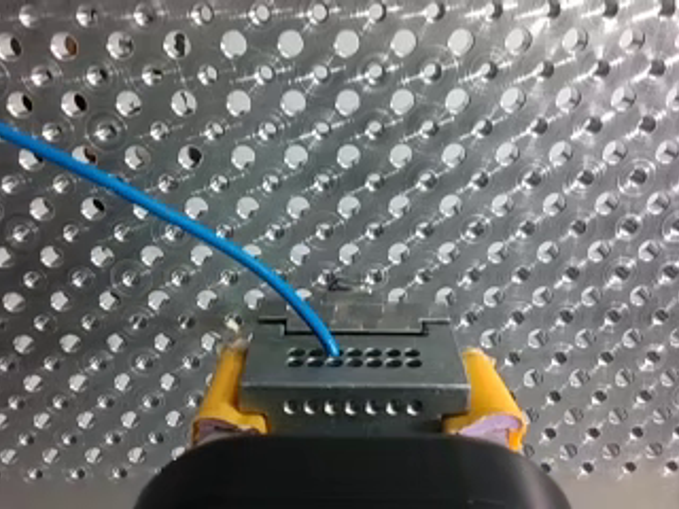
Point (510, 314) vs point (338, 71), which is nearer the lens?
Point (338, 71)

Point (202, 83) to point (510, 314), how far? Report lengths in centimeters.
15.4 centimetres

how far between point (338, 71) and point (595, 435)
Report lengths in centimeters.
20.0 centimetres

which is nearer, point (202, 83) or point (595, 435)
Point (202, 83)

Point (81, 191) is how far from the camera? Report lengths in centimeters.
25.0 centimetres

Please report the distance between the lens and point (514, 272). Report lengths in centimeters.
26.3 centimetres

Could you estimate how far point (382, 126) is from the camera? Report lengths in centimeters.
24.0 centimetres

